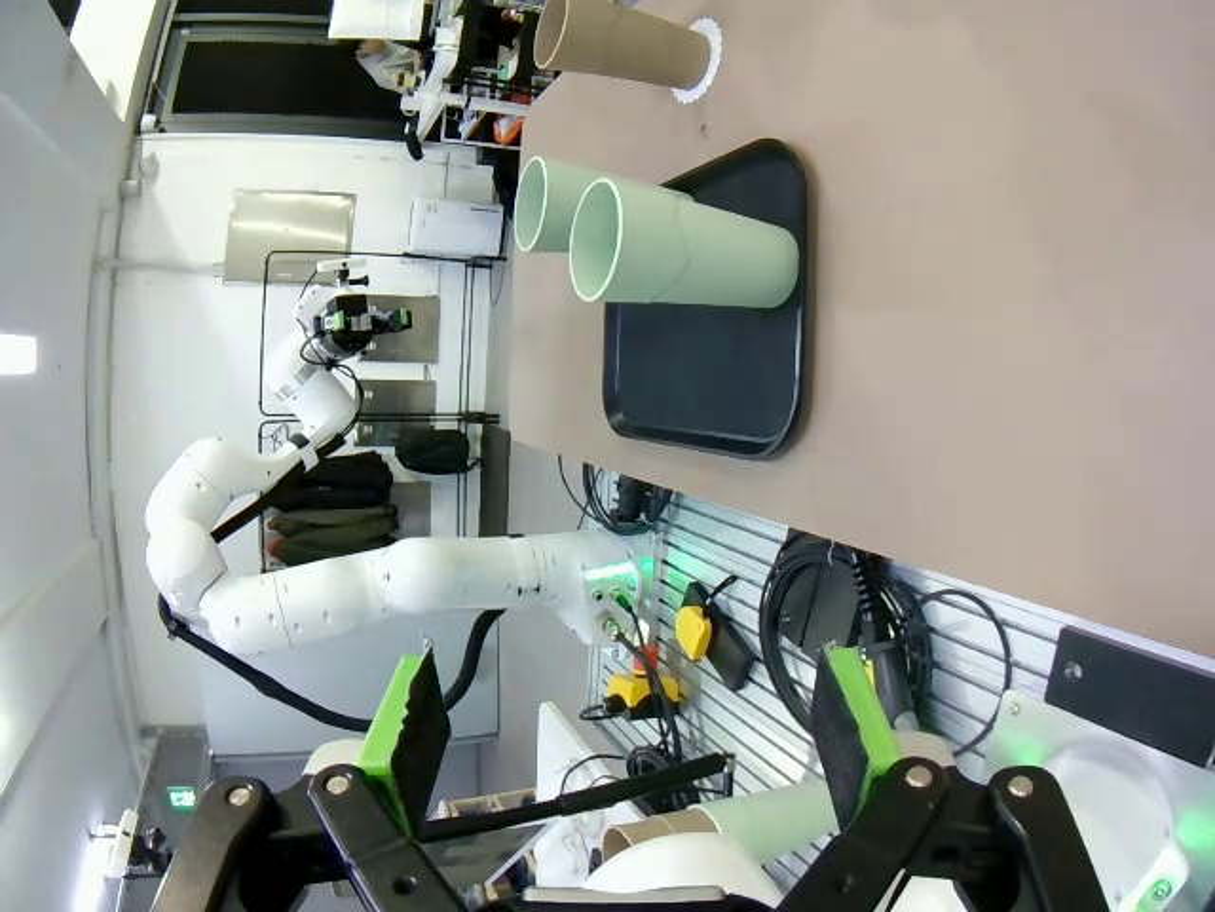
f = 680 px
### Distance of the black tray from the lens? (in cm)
63 centimetres

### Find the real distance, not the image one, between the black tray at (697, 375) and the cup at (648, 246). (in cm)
22 centimetres

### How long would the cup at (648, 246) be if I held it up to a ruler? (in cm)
17 centimetres

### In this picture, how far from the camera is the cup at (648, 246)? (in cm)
43 centimetres

